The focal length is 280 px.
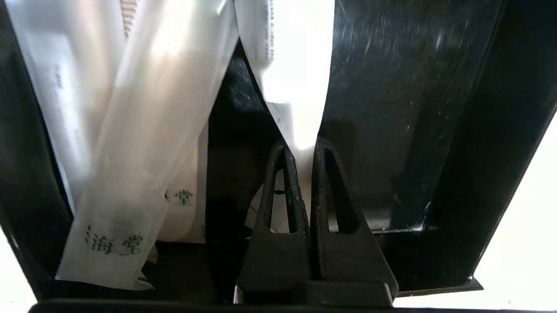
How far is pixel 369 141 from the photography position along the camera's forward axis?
0.484 ft

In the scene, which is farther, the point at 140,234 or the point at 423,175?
the point at 423,175

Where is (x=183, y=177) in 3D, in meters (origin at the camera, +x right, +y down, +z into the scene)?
(-0.046, 0.009, 0.137)

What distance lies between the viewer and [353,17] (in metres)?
0.119

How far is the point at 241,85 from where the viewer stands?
0.124 metres

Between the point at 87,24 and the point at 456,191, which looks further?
the point at 456,191

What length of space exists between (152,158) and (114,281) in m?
0.057

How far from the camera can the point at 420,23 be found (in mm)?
123

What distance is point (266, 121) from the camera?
13.4 centimetres

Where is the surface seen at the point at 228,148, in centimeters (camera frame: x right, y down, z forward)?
(-2.4, -0.5, 13.8)

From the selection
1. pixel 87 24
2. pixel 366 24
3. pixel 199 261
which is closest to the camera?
pixel 87 24

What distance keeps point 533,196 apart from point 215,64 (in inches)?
8.80

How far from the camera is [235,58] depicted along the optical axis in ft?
0.388

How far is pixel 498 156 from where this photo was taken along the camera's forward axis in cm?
12.9

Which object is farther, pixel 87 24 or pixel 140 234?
pixel 140 234

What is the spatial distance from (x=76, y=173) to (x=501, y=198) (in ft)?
0.627

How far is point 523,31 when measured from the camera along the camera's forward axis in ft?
0.379

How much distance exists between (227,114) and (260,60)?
39 mm

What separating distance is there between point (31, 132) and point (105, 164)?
0.089ft

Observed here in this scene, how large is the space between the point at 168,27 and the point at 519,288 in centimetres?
30.2

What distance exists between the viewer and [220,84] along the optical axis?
11.9cm

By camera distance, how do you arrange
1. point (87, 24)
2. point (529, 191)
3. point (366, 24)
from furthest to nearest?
point (529, 191) → point (366, 24) → point (87, 24)

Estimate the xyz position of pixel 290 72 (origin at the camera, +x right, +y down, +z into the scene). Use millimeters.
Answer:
(4, -31, 100)
